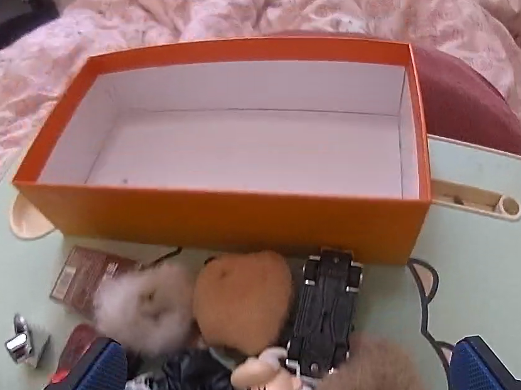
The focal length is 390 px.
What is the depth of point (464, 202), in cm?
23.6
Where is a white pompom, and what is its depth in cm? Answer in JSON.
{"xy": [144, 304], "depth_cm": 18.2}
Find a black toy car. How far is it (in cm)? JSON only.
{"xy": [326, 310], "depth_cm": 18.5}
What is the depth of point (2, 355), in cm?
20.4
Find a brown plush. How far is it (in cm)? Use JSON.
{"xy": [241, 298], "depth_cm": 18.4}
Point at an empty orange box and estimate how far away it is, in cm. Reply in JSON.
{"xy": [225, 210], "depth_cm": 18.4}
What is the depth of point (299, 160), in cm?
25.9
